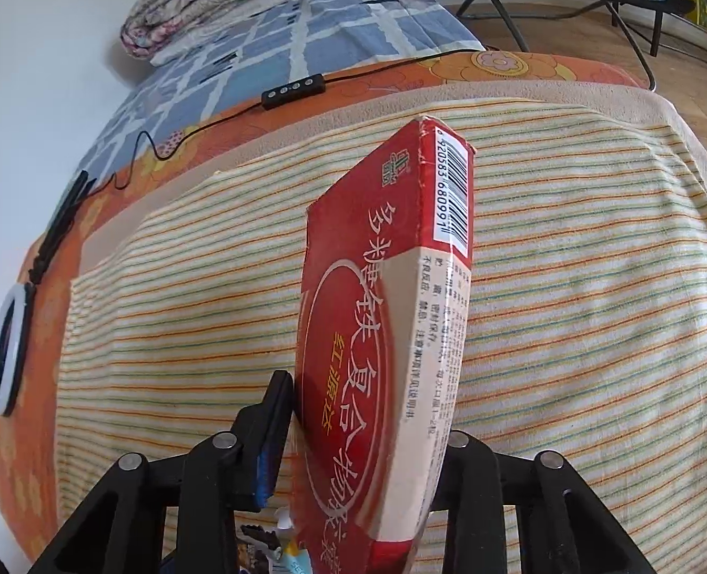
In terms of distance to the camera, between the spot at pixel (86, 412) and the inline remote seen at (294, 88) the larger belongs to the inline remote seen at (294, 88).
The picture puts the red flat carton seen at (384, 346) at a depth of seven centimetres.
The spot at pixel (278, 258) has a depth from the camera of eighteen centimetres.
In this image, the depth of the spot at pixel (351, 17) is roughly forty-two centimetres.
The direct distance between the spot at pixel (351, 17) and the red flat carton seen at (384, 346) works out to sixty-one centimetres.
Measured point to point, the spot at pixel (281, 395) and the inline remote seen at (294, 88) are thirty centimetres apart.
